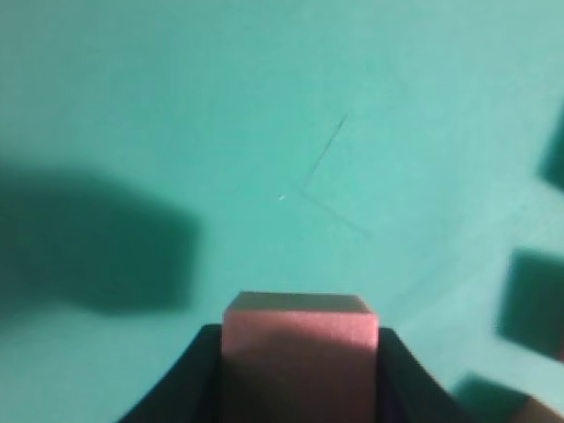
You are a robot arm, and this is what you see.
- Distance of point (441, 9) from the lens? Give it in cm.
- 17.2cm
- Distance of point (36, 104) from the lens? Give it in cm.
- 16.4cm
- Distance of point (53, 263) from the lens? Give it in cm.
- 16.7cm
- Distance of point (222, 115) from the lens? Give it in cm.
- 16.8cm
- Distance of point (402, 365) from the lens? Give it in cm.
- 9.7cm
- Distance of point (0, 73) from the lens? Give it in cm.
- 16.3cm
